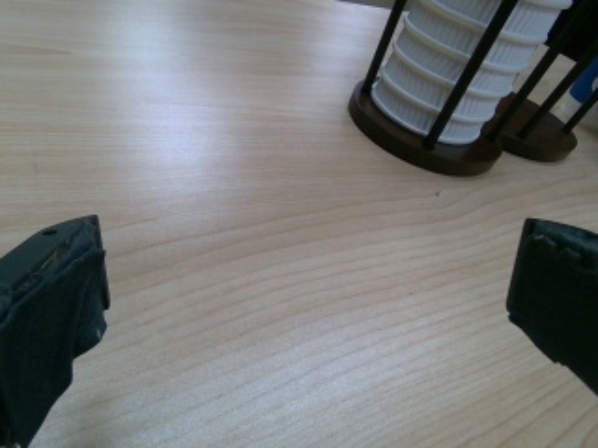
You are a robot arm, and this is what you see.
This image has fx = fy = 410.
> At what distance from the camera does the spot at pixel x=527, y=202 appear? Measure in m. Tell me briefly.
The camera sees the spot at pixel x=527, y=202 at a depth of 0.265 m.
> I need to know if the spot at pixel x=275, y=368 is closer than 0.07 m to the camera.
no
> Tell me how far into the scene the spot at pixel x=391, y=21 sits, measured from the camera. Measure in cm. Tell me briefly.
The spot at pixel x=391, y=21 is at a depth of 26.0 cm.
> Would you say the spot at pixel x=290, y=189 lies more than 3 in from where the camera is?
yes
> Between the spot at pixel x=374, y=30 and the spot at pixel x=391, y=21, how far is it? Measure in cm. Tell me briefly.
The distance from the spot at pixel x=391, y=21 to the spot at pixel x=374, y=30 is 21.5 cm.
